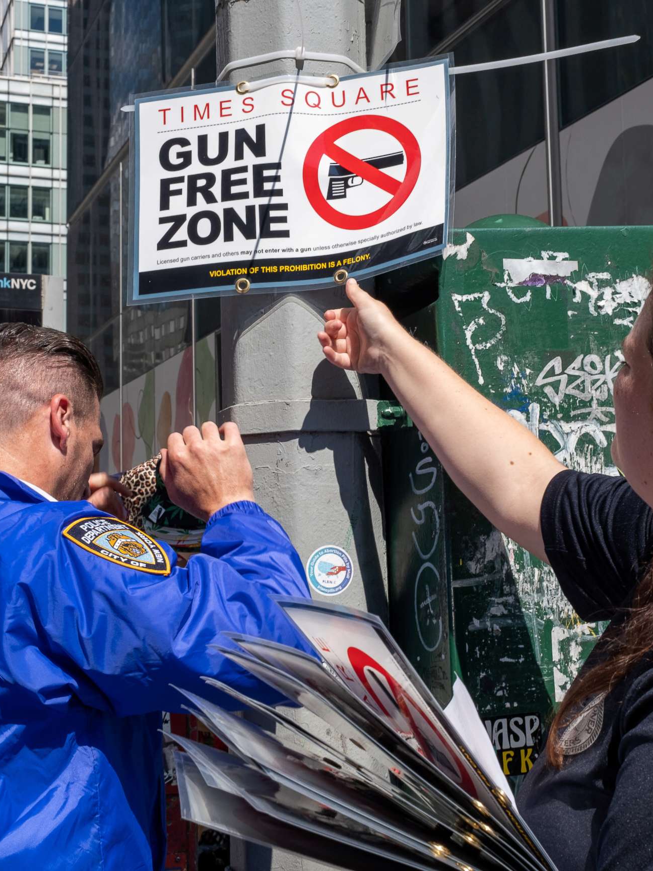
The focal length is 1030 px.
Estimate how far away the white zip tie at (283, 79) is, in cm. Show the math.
Endpoints: (235, 86), (340, 79)
Physical span ≈ 25.2 cm
Apparent span = √((340 − 235)² + (86 − 79)²) = 105 px
Distance from the camera = focal length × physical span ÷ apparent span = 1030 × 25.2 ÷ 105 = 247.2 cm
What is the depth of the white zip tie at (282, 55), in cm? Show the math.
Endpoints: (216, 79), (364, 69)
Physical span ≈ 35.6 cm
Apparent span = √((364 − 216)² + (79 − 69)²) = 148 px
Distance from the camera = focal length × physical span ÷ apparent span = 1030 × 35.6 ÷ 148 = 247.8 cm
